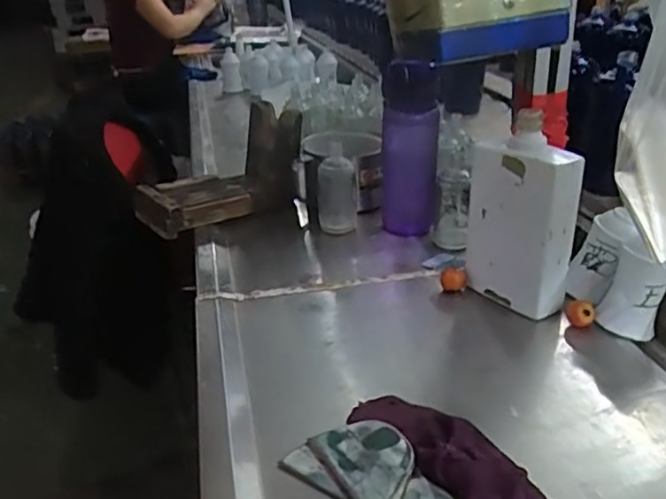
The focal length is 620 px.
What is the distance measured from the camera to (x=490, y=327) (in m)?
0.656

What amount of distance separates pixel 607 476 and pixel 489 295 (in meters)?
0.257

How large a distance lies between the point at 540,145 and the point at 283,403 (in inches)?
13.59

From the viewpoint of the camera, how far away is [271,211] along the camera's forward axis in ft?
3.031

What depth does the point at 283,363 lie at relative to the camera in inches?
23.54

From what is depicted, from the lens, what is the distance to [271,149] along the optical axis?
98.2 cm

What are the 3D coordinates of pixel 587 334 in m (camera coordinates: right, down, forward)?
(0.262, 0.088, 0.641)

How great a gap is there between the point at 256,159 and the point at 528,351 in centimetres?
55.6

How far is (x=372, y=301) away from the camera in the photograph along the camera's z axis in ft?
2.341

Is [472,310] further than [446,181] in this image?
No

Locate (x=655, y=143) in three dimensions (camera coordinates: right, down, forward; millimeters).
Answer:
(231, -76, 445)

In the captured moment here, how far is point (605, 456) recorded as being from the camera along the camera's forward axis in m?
0.480

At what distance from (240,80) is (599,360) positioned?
1.378 meters

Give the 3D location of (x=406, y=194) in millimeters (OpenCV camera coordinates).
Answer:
(101, -77, 862)

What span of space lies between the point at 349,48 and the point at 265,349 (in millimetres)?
1766

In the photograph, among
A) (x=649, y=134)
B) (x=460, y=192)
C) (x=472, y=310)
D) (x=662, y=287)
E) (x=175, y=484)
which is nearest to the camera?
(x=649, y=134)

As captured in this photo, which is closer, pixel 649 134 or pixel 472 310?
pixel 649 134

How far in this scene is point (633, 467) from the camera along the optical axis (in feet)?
1.548

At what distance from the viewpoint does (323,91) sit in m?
1.263

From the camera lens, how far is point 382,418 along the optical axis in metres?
0.495

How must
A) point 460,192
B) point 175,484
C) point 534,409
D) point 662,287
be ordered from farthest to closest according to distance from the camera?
1. point 175,484
2. point 460,192
3. point 662,287
4. point 534,409

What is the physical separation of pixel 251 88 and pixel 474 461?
57.50 inches

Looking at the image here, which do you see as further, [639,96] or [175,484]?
[175,484]
